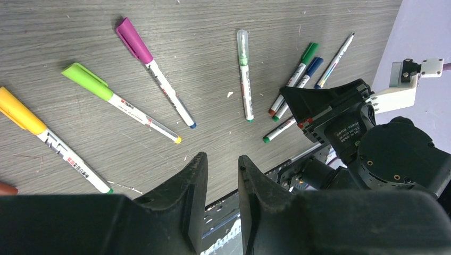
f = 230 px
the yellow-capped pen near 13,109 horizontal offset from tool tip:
15.7 cm to the left
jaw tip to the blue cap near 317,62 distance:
32.9 cm
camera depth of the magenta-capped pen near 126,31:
19.6 cm
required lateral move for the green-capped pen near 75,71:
left
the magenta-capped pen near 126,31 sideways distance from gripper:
8.3 cm to the left
